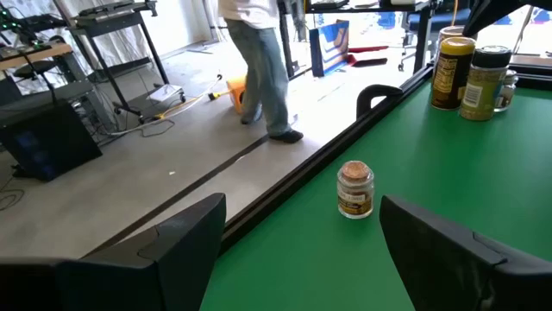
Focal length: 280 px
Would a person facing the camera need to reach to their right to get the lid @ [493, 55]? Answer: no
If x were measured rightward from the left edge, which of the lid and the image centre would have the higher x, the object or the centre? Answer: the object
